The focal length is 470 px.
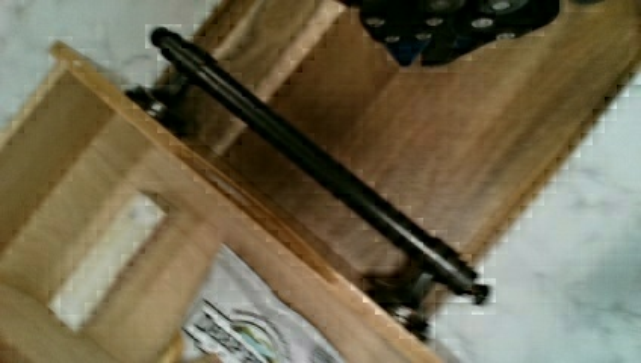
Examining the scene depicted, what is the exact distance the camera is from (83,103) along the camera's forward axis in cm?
36.7

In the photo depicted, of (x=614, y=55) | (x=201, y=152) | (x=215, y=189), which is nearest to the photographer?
(x=215, y=189)

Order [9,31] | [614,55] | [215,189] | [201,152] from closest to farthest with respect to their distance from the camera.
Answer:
[215,189] → [201,152] → [614,55] → [9,31]

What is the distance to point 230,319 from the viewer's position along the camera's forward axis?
354 mm

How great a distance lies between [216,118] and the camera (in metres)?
0.411

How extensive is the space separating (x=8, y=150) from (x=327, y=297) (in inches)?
10.20

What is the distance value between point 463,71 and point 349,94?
96 millimetres

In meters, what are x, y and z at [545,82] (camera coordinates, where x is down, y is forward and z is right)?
(-0.077, 0.383, 0.178)

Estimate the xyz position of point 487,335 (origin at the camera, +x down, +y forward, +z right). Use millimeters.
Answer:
(131, 387, 132)

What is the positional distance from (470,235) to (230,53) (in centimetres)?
25.8

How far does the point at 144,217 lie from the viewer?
0.366 metres

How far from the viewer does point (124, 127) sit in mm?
407

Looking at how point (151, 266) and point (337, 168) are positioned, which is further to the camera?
point (151, 266)

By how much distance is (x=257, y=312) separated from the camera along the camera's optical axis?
0.355 meters

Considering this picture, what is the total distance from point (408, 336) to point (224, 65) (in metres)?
0.273

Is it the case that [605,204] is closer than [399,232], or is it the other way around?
[399,232]

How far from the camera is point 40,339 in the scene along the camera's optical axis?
0.396 metres

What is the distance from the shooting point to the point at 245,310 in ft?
1.167

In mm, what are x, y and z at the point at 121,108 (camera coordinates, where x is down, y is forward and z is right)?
(-46, 317, -140)

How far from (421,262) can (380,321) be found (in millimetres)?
50

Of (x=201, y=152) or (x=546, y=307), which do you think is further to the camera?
(x=546, y=307)

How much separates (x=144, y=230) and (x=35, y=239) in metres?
0.118

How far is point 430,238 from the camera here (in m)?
0.319
